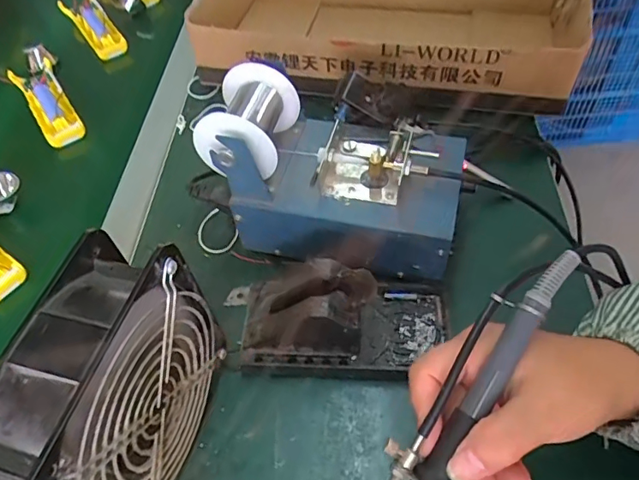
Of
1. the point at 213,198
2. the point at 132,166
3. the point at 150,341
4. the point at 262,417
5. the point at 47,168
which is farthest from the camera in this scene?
the point at 47,168

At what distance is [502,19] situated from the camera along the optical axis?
0.689 meters

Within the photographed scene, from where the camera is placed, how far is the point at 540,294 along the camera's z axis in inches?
9.49

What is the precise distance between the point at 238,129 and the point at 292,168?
0.065 metres

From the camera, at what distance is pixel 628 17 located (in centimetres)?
113.3

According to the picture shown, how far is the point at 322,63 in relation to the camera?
0.539 m

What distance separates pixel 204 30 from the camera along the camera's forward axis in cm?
54.2

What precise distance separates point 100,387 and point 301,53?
41.0 cm

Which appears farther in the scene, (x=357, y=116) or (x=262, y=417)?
(x=357, y=116)

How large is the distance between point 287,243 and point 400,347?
128 mm

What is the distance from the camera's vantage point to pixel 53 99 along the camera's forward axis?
0.592 metres

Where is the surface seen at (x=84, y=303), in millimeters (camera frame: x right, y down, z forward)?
(-124, 33, 262)

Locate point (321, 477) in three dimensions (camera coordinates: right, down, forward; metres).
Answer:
(0.001, 0.160, 0.336)

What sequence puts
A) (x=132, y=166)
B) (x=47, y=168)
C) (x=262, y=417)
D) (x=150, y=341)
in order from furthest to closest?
(x=47, y=168), (x=132, y=166), (x=262, y=417), (x=150, y=341)

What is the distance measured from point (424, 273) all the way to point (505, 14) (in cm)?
44.4

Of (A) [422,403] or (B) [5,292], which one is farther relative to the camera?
(B) [5,292]

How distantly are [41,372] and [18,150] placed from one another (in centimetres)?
94.0

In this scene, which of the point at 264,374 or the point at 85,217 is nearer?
the point at 264,374

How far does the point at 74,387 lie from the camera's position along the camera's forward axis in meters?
0.228

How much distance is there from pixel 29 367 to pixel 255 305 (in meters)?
0.177

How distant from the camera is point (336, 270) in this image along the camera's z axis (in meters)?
0.349

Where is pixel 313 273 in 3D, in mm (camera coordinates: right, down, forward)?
(-4, 24, 355)

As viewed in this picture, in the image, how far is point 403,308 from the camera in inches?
15.88
